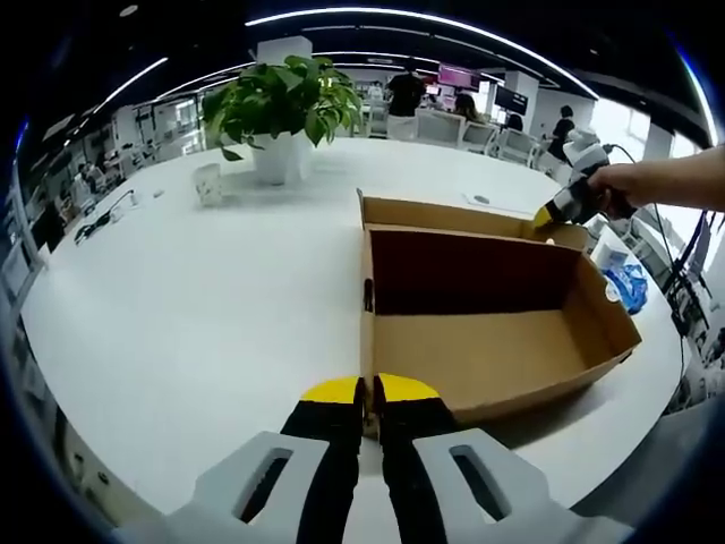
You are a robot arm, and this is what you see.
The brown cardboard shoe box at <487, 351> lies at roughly 0.20 meters from the camera.
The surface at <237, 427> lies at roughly 0.15 meters from the camera.
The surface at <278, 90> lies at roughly 0.31 meters from the camera.
